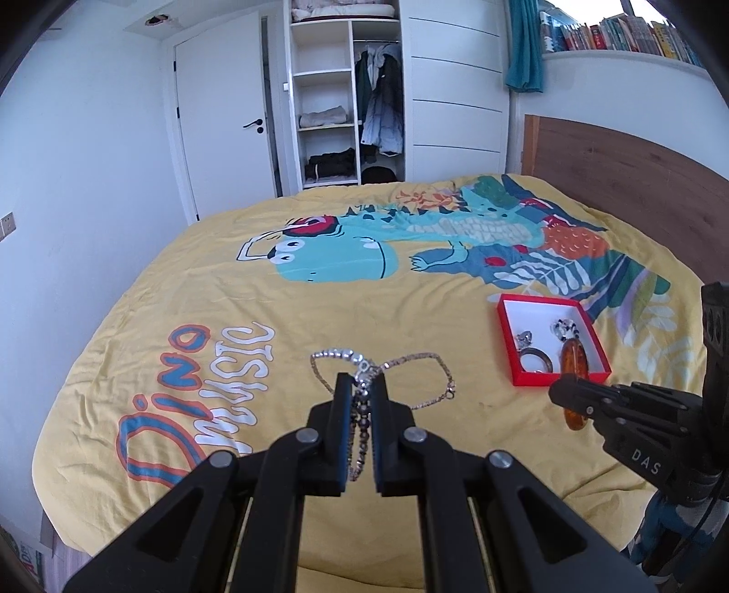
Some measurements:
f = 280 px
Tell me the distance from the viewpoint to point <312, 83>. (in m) About 1.522 metres
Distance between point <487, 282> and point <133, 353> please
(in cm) About 84.2 centimetres
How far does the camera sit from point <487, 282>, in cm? About 61.0 centimetres
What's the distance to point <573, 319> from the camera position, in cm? About 49.1 centimetres
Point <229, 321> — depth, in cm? About 54.5 centimetres
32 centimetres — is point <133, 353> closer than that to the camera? No
